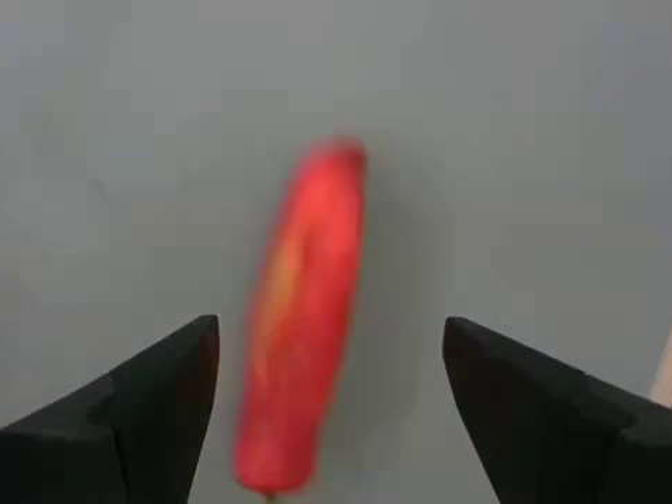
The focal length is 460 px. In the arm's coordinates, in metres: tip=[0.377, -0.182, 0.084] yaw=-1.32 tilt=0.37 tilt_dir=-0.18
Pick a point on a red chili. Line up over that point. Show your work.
Red chili: at (301, 315)
Going straight down, the gripper lands at: (307, 315)
Gap right in the image ≈ -0.001 m
Gap up in the image ≈ 0.000 m
Image right, in the arm's axes = (cos(yaw), sin(yaw)) = (cos(-1.32), sin(-1.32)) = (0.248, -0.969)
Image up, in the arm's axes = (-sin(yaw), cos(yaw)) = (0.969, 0.248)
Move = gap right × image right + gap up × image up = -0.001 × (0.248, -0.969) + 0.000 × (0.969, 0.248) = (0.000, 0.001) m
New position = tip + move = (0.377, -0.182) + (0.000, 0.001) = (0.377, -0.181) m
Distance to move = √(0.000² + 0.001²) = 0.001 m
Already lined up (within 0.02 m)? 0.001 < 0.02, so yes
